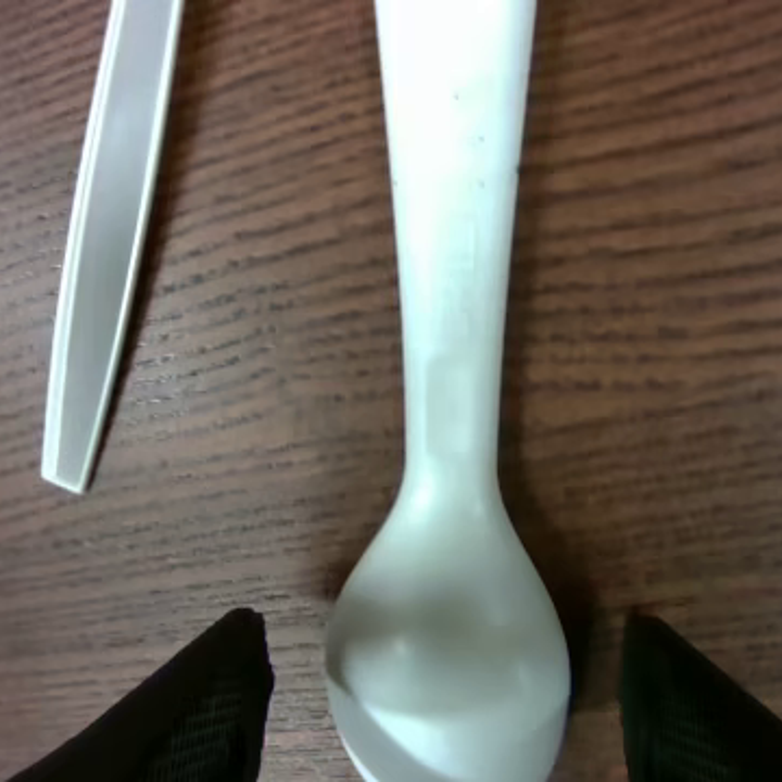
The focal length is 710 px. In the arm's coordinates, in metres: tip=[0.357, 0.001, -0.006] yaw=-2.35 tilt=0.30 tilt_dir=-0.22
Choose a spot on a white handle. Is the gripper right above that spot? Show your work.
White handle: pixel (452, 42)
Spot straight below the gripper: (441, 647)
Offset right in the image: about 0.001 m
Offset up in the image: about 0.076 m
Image right, in the arm's axes = (cos(yaw), sin(yaw)) = (cos(-2.35), sin(-2.35)) = (-0.703, -0.711)
Image up, in the arm's axes = (-sin(yaw), cos(yaw)) = (0.711, -0.703)
Move = offset right * image right + offset up * image up = 0.001 * (-0.703, -0.711) + 0.076 * (0.711, -0.703) = (0.053, -0.054) m
New position = tip + move = (0.357, 0.001) + (0.053, -0.054) = (0.410, -0.053) m
Length of the move = sqrt(0.053^2 + (-0.054)^2) = 0.076 m
Lined up (within 0.02 m)? 0.076 >= 0.02, so no
